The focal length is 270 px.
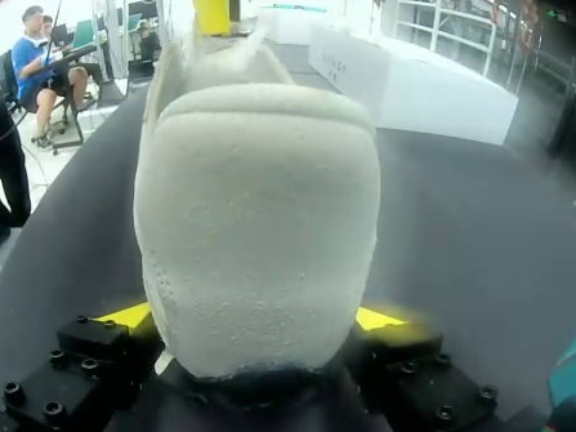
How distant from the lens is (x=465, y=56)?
2678 millimetres

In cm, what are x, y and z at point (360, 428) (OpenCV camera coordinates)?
(3.6, 9.6, 9.3)

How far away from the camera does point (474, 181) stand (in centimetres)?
26.1

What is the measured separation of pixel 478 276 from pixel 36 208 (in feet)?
1.21

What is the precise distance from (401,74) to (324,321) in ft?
1.01

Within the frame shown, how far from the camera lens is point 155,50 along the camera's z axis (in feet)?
8.93

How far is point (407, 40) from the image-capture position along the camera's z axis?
380.6 cm

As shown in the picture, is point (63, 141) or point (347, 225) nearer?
point (347, 225)

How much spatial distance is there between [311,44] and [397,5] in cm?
466.3

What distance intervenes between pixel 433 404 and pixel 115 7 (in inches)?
89.60

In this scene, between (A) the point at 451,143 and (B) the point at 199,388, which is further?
(A) the point at 451,143

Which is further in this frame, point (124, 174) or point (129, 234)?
point (124, 174)

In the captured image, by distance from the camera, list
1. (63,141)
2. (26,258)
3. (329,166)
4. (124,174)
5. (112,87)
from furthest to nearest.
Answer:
(63,141) > (112,87) > (124,174) > (26,258) > (329,166)

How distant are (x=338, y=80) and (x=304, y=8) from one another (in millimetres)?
1391

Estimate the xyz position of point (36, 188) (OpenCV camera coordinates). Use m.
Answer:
(-1.674, -0.169, 1.240)

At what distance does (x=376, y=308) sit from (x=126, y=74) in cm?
230.7

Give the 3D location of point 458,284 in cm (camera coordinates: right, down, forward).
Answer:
(11.8, 4.7, 15.7)

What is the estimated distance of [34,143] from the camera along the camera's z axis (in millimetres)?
1669

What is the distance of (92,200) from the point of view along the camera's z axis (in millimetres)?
182

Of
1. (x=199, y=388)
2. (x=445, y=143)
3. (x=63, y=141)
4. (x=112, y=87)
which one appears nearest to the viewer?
(x=199, y=388)

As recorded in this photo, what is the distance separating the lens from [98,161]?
0.732ft

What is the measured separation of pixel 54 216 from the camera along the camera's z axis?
0.16 m

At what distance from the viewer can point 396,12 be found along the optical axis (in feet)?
11.33
